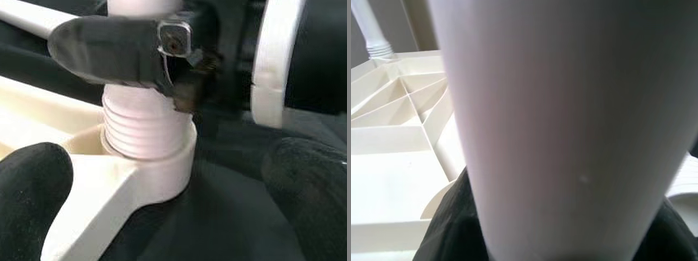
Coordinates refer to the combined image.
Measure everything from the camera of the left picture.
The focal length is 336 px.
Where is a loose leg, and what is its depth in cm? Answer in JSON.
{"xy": [5, 10], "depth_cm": 38.1}
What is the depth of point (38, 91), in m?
0.223
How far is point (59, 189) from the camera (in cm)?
9.0
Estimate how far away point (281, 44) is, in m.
0.104
